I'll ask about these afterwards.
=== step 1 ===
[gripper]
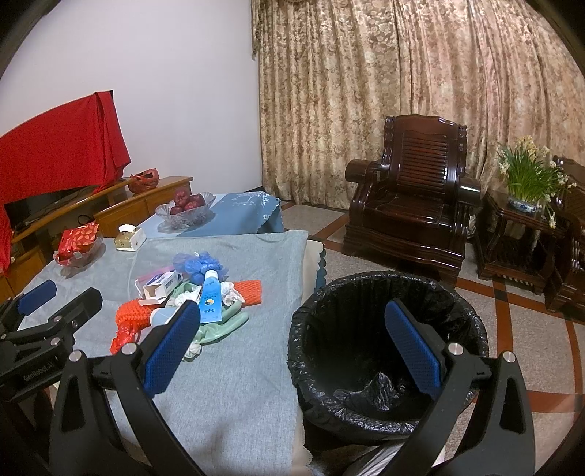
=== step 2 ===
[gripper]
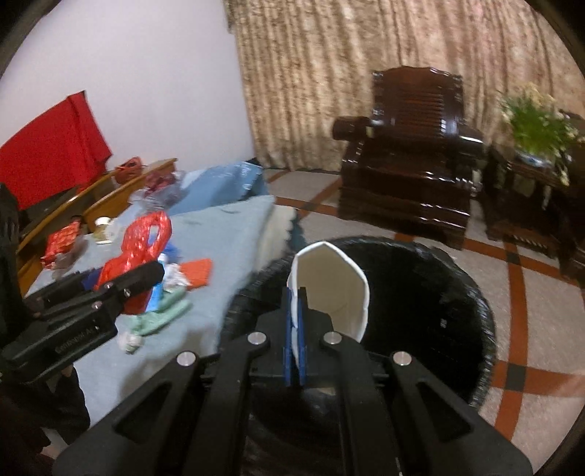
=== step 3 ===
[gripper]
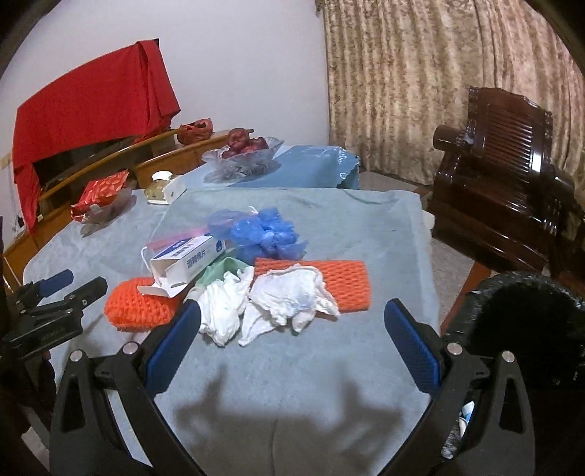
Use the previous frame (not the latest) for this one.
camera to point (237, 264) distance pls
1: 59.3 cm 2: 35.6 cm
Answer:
2
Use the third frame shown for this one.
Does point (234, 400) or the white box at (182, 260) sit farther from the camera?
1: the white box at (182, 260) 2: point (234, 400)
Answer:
1
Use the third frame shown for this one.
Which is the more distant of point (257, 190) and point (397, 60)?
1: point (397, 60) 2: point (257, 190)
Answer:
1
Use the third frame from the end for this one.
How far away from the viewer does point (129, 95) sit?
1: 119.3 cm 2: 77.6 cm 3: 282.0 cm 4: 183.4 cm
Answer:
1
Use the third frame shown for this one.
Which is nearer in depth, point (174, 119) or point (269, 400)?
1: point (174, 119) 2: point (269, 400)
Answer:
2
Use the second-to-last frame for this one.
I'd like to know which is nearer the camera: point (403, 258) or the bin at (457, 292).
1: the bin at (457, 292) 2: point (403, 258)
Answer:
1
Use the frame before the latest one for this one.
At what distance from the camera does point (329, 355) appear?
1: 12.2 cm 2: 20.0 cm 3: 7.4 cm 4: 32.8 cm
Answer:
3
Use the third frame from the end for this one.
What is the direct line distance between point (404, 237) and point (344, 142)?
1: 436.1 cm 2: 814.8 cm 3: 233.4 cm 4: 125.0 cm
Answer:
4
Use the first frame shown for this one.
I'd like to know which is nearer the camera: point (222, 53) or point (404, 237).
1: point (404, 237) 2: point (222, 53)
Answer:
1
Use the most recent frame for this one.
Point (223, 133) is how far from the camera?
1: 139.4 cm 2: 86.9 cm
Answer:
1
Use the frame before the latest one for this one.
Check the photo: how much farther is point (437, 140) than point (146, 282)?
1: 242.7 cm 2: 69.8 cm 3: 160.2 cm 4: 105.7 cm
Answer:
4
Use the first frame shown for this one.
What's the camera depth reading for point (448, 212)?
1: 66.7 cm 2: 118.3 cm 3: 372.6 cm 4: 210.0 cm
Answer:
2
